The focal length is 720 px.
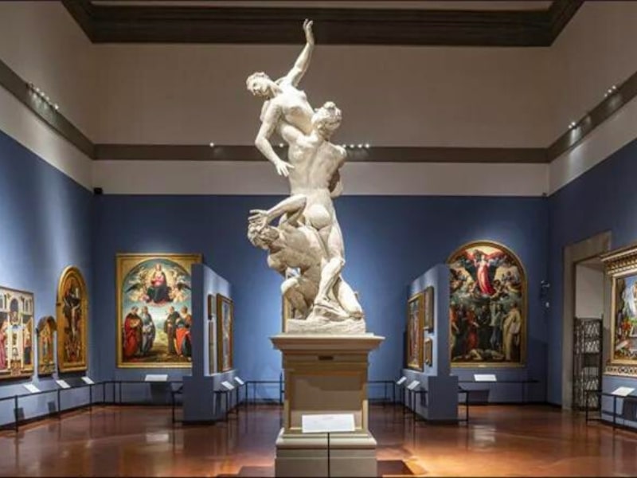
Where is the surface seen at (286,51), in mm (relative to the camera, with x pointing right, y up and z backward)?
(-952, 5535, -21219)

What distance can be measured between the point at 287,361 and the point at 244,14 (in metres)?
14.6

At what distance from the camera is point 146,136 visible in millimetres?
20984

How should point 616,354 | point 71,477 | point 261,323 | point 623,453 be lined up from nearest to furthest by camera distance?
point 71,477
point 623,453
point 616,354
point 261,323

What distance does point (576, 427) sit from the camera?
14.5m

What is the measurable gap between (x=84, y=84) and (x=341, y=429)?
1516cm

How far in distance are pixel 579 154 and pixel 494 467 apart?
11.1 meters

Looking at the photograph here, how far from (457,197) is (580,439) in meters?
9.58

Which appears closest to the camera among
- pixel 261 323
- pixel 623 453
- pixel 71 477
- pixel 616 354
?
pixel 71 477

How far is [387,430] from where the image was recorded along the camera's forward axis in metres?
13.9

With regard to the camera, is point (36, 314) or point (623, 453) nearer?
point (623, 453)

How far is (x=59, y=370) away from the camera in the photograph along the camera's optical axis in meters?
17.5

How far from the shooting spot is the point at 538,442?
40.3ft

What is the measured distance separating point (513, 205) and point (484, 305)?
3058 mm

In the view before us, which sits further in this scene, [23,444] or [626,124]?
[626,124]

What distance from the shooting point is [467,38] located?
21219mm

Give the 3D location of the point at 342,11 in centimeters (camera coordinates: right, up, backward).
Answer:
(71, 667, -2108)

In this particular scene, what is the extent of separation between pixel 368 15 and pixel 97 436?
1400 centimetres

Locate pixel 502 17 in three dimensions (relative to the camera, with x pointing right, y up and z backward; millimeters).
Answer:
(5381, 6478, -21078)

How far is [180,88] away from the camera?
69.4 ft

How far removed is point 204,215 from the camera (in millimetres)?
20797

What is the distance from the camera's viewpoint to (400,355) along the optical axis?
2053 centimetres

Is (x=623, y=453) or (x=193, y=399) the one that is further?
(x=193, y=399)
